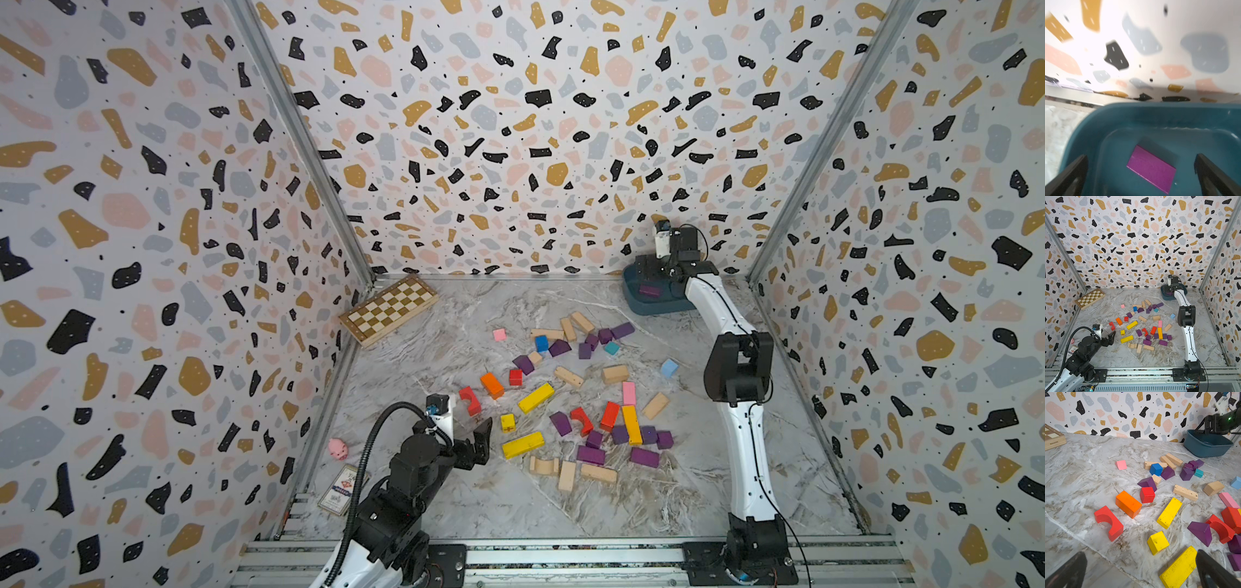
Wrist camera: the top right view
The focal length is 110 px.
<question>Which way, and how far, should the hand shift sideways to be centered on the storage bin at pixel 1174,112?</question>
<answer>Roughly 3.8 centimetres right for the storage bin at pixel 1174,112.</answer>
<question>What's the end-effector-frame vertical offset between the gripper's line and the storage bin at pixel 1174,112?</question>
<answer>The storage bin at pixel 1174,112 is 1.2 centimetres up.</answer>
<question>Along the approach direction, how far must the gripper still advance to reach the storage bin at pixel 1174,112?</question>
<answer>The storage bin at pixel 1174,112 is 5.1 centimetres ahead.</answer>
